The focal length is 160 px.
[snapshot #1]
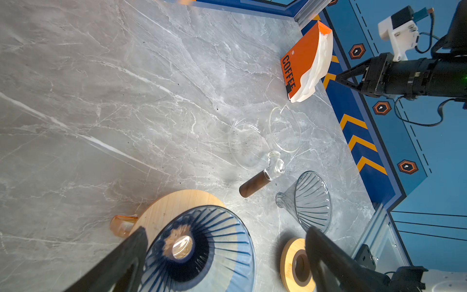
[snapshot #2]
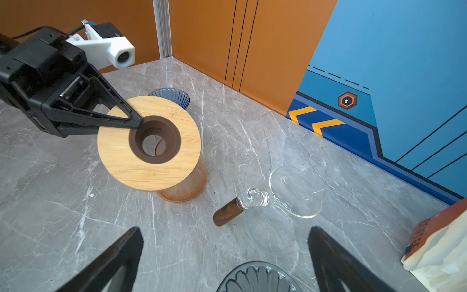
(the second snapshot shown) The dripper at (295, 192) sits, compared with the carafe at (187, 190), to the right in the photo.
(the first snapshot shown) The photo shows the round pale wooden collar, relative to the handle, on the left.
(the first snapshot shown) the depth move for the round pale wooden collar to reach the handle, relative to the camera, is farther
